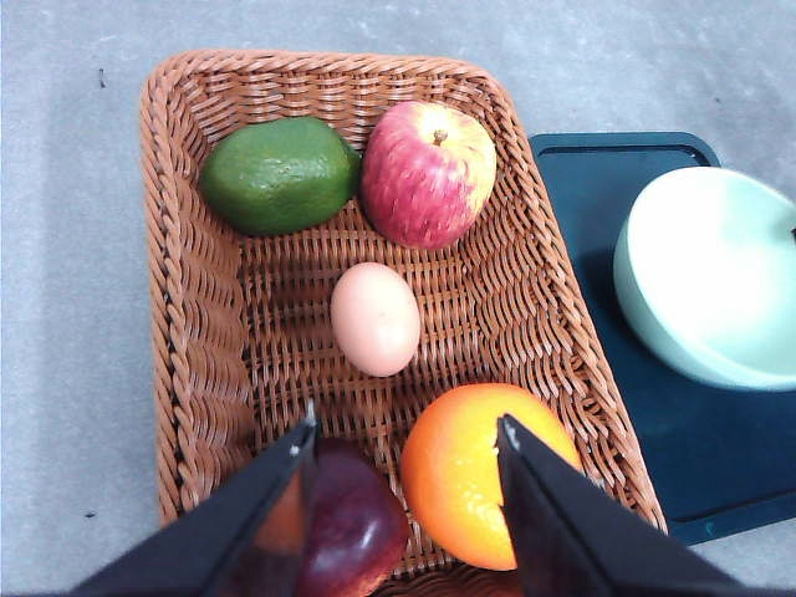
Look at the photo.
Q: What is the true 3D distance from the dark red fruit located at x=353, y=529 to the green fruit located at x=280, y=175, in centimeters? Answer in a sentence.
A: The direct distance between the dark red fruit located at x=353, y=529 and the green fruit located at x=280, y=175 works out to 16.3 centimeters.
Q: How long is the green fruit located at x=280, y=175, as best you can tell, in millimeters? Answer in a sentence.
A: Measured end to end, the green fruit located at x=280, y=175 is approximately 82 millimeters.
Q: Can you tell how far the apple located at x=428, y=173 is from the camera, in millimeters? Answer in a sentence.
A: From the viewpoint of this photo, the apple located at x=428, y=173 is 274 millimeters away.
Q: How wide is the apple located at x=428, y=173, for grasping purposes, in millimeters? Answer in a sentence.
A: The apple located at x=428, y=173 is roughly 69 millimeters across.
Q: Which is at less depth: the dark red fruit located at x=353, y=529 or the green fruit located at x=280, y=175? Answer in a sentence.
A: Measured from the camera, the closer of the dark red fruit located at x=353, y=529 and the green fruit located at x=280, y=175 is the dark red fruit.
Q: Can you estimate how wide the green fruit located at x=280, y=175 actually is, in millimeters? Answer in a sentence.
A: Width-wise, the green fruit located at x=280, y=175 comes in at 56 millimeters.
